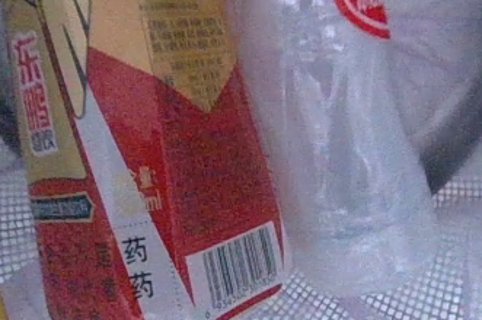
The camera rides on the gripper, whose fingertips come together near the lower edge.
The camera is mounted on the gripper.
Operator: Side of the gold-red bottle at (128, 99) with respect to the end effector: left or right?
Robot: left
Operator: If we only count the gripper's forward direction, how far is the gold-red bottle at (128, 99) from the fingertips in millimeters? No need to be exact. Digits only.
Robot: 66
